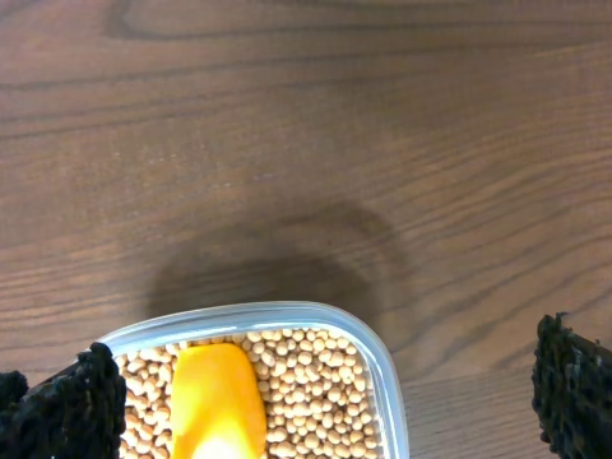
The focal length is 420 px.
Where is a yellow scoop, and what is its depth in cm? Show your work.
Pixel: (218, 409)
Edges: (171, 401), (262, 401)
Size in the image = 262 - 171 = 91 px
Physical size ≈ 4.2 cm
Distance from the camera = focal length * physical size / size in the image = 420 * 4.2 / 91 = 19.4 cm
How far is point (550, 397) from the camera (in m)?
0.081
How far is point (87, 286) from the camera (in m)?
0.259
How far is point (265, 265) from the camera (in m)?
0.257
